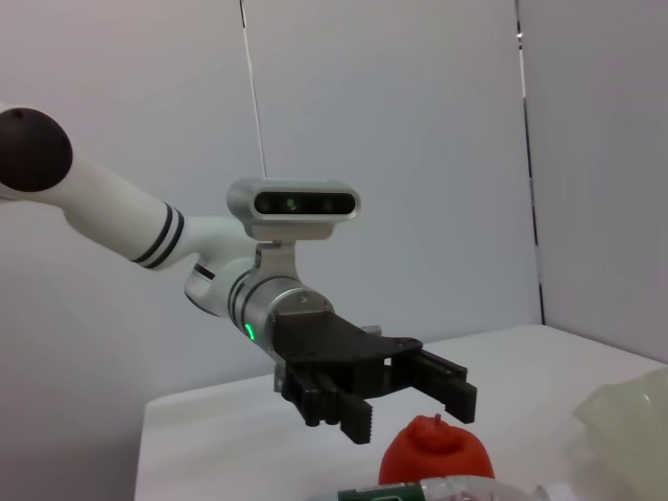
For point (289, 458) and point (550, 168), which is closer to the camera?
point (289, 458)

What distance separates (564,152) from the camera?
862 millimetres

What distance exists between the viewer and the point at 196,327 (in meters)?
0.867

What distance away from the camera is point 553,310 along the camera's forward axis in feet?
3.098

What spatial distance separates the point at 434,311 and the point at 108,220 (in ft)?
1.804

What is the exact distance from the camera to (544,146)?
2.975ft

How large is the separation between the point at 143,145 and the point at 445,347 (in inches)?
19.70

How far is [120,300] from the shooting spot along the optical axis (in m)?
0.841

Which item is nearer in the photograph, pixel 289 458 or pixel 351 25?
pixel 289 458

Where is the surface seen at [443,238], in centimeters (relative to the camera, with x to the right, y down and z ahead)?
(15.2, -2.0, 93.9)

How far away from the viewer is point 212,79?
0.847m

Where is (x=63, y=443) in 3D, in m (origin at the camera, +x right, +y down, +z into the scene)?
(-0.366, 0.252, 0.840)

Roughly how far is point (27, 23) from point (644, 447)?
81.9cm

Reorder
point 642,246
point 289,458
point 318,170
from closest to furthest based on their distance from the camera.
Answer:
point 289,458 → point 642,246 → point 318,170

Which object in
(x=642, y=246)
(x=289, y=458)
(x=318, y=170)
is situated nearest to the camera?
(x=289, y=458)

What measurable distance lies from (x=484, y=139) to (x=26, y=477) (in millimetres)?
782

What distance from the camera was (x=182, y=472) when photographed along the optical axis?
0.599 meters

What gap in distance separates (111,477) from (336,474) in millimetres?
443

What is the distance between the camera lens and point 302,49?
2.848ft

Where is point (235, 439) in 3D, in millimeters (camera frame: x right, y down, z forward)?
(-110, 196, 660)

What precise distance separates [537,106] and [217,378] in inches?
23.33

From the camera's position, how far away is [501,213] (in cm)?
95.2

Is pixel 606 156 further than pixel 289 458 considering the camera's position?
Yes
